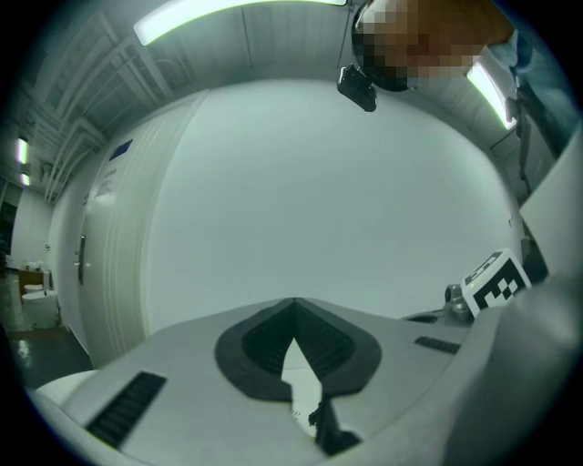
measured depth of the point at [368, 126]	47.7 cm
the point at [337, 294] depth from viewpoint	34.0 cm
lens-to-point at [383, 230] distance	38.0 cm
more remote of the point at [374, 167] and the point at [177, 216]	the point at [374, 167]
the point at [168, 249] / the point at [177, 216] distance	11.2 cm
